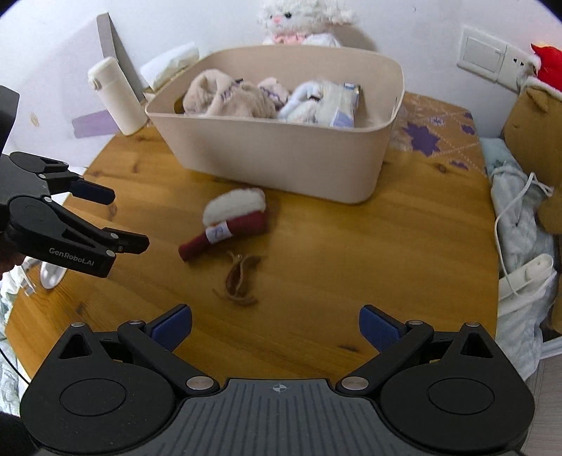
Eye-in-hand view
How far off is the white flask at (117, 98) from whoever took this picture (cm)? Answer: In camera coordinates, the white flask at (117, 98) has a depth of 38.7 centimetres.
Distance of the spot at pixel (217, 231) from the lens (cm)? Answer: The spot at pixel (217, 231) appears at a camera distance of 25.9 centimetres.
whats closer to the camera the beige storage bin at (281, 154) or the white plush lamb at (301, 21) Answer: Depth-wise, of the beige storage bin at (281, 154) and the white plush lamb at (301, 21), the nearer is the beige storage bin.
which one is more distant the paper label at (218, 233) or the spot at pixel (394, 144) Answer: Of the paper label at (218, 233) and the spot at pixel (394, 144), the one with the larger depth is the spot at pixel (394, 144).
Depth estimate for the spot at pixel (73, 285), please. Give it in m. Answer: The estimated depth of the spot at pixel (73, 285) from the camera is 0.294 metres.
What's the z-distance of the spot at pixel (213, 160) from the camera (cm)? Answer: Measured from the camera, the spot at pixel (213, 160) is 29.5 centimetres away.
